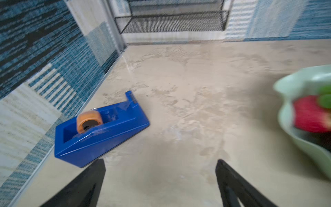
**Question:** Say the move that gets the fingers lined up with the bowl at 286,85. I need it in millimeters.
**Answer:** right by 221, up by 19

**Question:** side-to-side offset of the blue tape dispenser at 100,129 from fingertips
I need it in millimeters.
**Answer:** left by 94

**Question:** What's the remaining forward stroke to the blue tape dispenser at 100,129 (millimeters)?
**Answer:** 90

